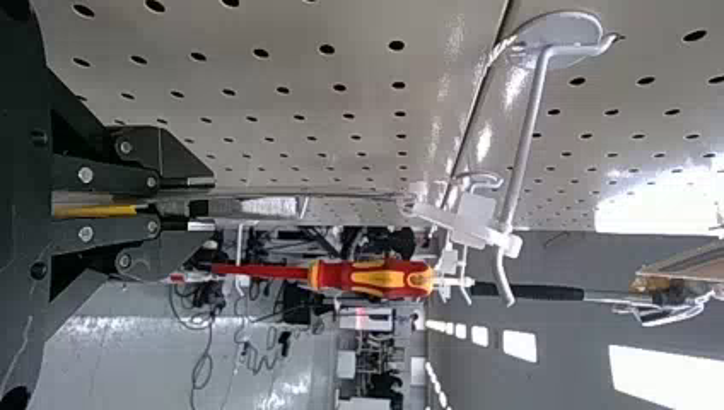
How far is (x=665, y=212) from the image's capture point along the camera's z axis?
372 millimetres

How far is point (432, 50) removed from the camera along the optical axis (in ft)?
0.506

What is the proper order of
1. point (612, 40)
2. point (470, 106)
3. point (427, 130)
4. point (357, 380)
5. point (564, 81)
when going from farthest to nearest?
point (357, 380)
point (427, 130)
point (470, 106)
point (564, 81)
point (612, 40)

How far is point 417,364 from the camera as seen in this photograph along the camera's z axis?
3.681 m

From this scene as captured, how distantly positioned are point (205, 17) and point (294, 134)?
0.343 ft

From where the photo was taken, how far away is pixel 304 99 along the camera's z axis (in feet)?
0.655

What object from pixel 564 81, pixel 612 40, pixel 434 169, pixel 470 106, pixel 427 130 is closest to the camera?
pixel 612 40

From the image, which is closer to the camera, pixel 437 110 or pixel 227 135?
pixel 437 110

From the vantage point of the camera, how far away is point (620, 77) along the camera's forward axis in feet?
0.538

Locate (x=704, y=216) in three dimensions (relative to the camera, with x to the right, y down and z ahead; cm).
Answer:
(35.3, 1.3, 37.8)

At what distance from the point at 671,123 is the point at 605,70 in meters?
0.076

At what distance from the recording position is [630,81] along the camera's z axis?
0.165 m

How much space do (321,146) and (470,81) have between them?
11.6cm

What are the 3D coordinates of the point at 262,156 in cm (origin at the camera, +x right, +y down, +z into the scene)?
(-7.7, -3.6, 28.3)

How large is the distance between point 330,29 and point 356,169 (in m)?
0.163

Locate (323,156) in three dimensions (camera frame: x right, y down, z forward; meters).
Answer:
(-0.029, -0.035, 0.277)

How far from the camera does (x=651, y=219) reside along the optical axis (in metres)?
0.406

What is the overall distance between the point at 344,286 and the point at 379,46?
202 millimetres

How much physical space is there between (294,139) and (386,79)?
94 millimetres

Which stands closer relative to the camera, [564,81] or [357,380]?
[564,81]

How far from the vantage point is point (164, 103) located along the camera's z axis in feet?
0.691

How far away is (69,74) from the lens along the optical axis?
186 millimetres

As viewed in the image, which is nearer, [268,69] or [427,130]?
[268,69]
